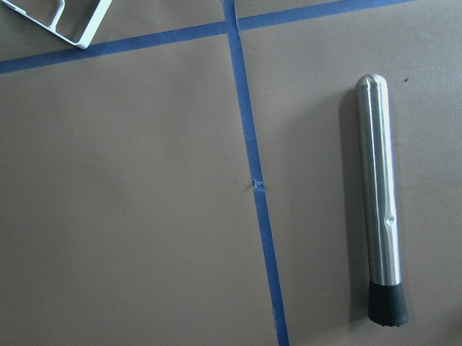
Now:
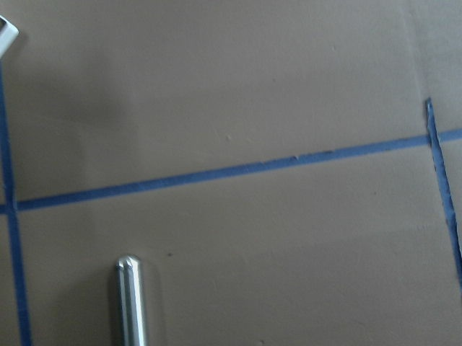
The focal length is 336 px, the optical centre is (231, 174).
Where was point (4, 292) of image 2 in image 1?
[229, 119]
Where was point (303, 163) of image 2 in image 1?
out of view
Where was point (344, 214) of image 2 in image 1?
out of view
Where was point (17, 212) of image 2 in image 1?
[240, 30]
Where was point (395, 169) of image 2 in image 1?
out of view
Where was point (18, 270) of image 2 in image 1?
[243, 96]
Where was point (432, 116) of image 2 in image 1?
out of view
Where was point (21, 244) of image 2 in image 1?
[245, 66]
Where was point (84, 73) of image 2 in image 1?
out of view
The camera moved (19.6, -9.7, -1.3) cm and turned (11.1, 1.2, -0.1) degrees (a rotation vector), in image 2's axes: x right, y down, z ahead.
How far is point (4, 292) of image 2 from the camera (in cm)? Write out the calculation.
Match in image 1: (229, 119)
Lens distortion: small
Without the rotation = (229, 119) rotated by (-11.1, -1.2, 0.1) degrees = (222, 185)
Disparity in x = 222 - 4 = 218 px
Pixels from centre = 222 - 231 = -9 px
Depth = (focal length * move right - pixels from centre * move ahead) / disparity = (336 * 19.6 - (-9) * (-1.3)) / 218 = (6585.6 - 11.7) / 218 = 6573.9 / 218 = 30.2 cm
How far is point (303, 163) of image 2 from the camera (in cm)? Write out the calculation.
Match in image 1: out of view, so can't triangulate
Depth by eye ~ 31.6 cm
